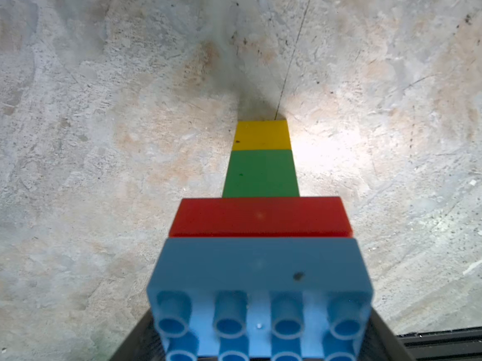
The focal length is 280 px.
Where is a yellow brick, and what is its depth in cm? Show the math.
Position in the image: (256, 134)
Edges: (235, 135), (289, 135)
Size in the image = 289 − 235 = 54 px
Actual size ≈ 3.1 cm
Distance from the camera = focal length × actual size / size in the image = 280 × 3.1 / 54 = 16.1 cm
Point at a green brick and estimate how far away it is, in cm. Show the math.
Position in the image: (262, 172)
Edges: (227, 174), (295, 173)
Size in the image = √((295 − 227)² + (174 − 173)²) = 68 px
Actual size ≈ 3.2 cm
Distance from the camera = focal length × actual size / size in the image = 280 × 3.2 / 68 = 13.2 cm
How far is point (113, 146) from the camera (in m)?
0.189
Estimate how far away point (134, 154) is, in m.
0.191
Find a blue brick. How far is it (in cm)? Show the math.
Position in the image: (253, 297)
Edges: (149, 301), (370, 305)
Size in the image = √((370 − 149)² + (305 − 301)²) = 221 px
Actual size ≈ 6.1 cm
Distance from the camera = focal length × actual size / size in the image = 280 × 6.1 / 221 = 7.7 cm
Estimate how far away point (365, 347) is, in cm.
8.5
